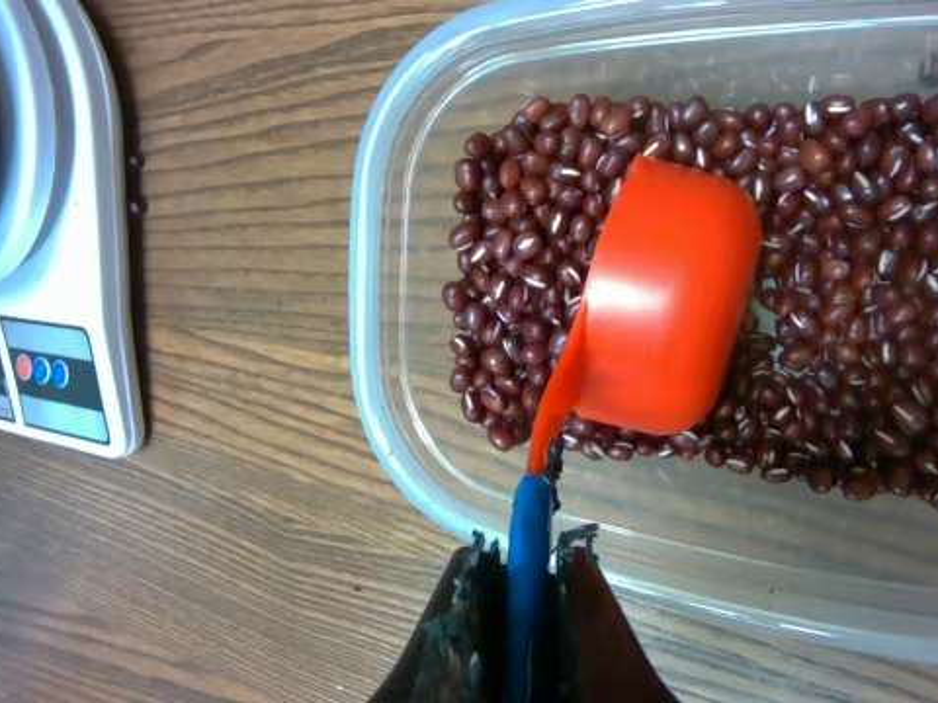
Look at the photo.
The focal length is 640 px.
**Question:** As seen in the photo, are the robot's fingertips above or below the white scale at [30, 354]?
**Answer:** below

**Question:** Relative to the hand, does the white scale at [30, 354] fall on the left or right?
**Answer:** left

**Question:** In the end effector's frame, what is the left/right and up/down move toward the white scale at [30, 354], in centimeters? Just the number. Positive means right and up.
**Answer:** (-24.1, -5.3)

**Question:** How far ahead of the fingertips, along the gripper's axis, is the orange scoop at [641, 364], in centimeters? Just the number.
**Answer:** 4.5

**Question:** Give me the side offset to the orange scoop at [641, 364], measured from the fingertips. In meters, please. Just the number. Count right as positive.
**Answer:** 0.020

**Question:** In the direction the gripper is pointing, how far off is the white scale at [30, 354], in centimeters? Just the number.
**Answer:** 19.2

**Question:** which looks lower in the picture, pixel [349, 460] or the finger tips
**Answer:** the finger tips

